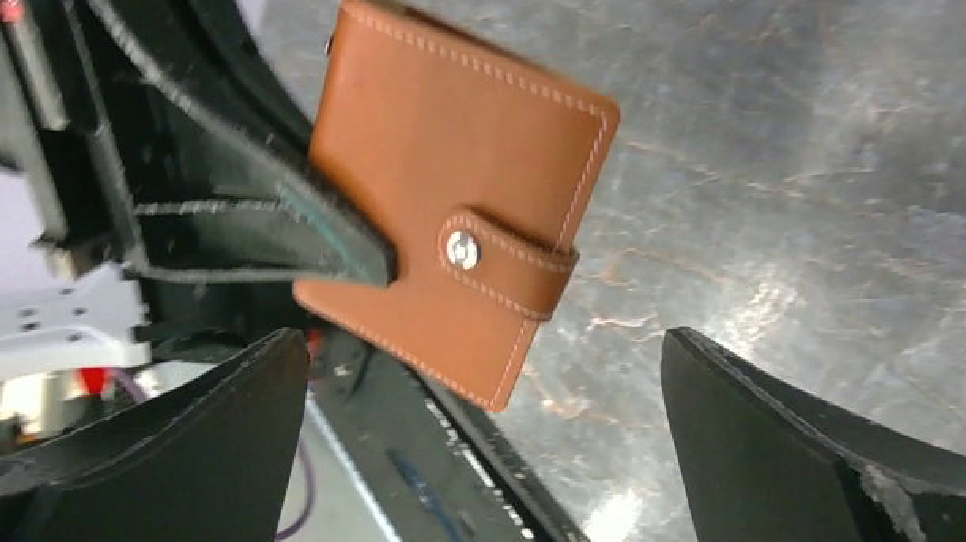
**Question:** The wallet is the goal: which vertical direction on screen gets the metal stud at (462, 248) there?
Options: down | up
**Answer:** up

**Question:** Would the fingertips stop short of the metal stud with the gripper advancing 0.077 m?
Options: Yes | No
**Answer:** No

